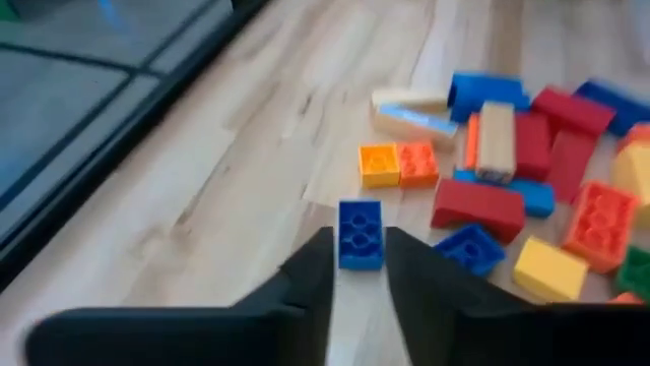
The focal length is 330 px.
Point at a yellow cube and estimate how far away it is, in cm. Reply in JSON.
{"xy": [549, 269], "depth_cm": 21.6}
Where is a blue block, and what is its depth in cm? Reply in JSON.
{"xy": [360, 212], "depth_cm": 25.2}
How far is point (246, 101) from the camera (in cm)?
36.9
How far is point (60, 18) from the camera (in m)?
2.366
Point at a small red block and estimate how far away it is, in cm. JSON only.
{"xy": [470, 202], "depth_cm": 24.1}
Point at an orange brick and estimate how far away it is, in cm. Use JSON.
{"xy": [418, 166], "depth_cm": 27.6}
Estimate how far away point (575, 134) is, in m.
0.282
